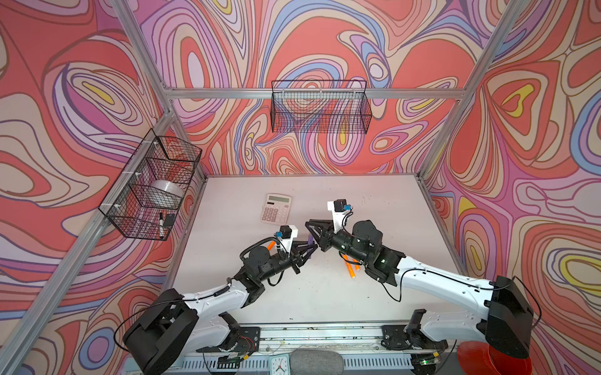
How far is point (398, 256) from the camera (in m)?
0.574
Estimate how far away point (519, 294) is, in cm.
44.1
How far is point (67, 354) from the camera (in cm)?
53.2
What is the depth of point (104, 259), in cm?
64.8
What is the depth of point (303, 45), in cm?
82.8
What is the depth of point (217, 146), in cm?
113.0
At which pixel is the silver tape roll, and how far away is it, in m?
(172, 188), 0.746 m
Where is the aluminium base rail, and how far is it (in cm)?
(353, 338), 76.0 cm
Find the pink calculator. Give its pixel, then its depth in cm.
(275, 210), 106.3 cm
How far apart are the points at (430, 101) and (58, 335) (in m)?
1.407
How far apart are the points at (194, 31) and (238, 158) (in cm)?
54.5
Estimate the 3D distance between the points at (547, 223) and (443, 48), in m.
0.665
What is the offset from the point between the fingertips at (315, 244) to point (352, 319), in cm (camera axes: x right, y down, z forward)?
13.1, 27.2, 4.8
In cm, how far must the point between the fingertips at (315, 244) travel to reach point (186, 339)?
42.4
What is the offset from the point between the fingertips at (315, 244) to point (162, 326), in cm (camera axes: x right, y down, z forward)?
-32.1, 10.4, -29.0
